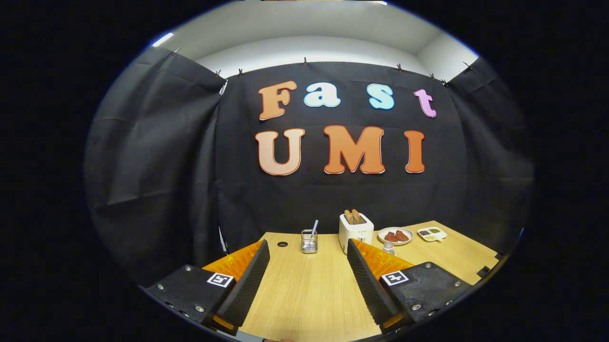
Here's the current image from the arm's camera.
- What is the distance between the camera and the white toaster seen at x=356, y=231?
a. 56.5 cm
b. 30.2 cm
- a
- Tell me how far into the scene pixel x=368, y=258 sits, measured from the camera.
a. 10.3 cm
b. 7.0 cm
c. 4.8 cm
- a
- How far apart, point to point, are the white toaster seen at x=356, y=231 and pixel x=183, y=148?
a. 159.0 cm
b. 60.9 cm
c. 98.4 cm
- c
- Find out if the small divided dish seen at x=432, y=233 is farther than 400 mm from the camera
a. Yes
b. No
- a
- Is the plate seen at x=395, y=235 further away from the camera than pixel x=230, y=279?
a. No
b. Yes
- b
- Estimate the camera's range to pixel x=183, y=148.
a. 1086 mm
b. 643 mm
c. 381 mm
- b
